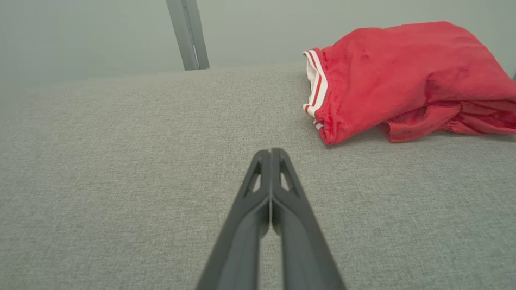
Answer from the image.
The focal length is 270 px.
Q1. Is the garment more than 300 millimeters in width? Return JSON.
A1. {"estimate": false}

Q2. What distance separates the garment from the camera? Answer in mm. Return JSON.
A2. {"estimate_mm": 242}

